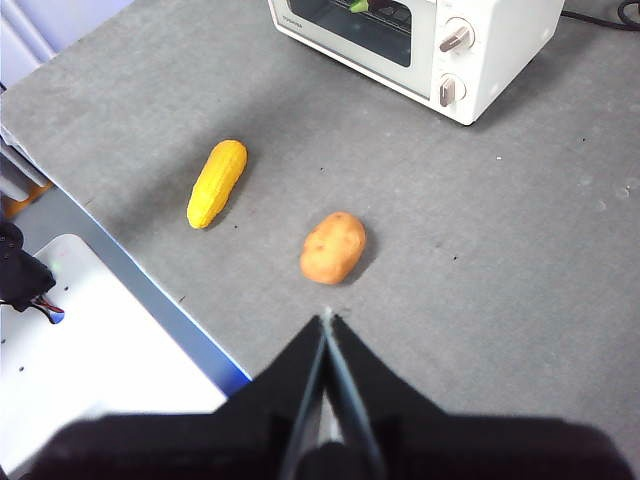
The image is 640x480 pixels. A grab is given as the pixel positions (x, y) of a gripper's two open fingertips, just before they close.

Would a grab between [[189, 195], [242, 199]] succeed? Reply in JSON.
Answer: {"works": true}

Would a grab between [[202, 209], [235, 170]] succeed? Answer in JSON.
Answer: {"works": false, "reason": "too_narrow"}

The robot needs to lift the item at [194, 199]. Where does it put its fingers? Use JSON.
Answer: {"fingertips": [[191, 186], [248, 190]]}

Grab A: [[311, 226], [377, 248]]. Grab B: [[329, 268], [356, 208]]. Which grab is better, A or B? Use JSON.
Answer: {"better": "A", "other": "finger_hits_object"}

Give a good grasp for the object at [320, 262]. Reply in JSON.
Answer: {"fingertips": [[296, 257], [373, 246]]}

